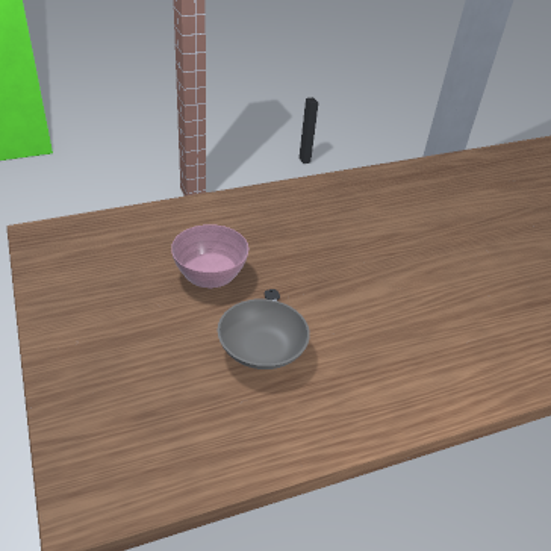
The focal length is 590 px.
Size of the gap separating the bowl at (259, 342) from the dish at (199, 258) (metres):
0.054 metres
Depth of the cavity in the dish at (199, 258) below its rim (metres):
0.040 metres
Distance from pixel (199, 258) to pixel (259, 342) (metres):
0.189 metres
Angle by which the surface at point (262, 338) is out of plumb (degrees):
90°
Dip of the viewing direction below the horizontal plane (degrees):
40°
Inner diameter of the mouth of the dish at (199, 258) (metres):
0.106 metres
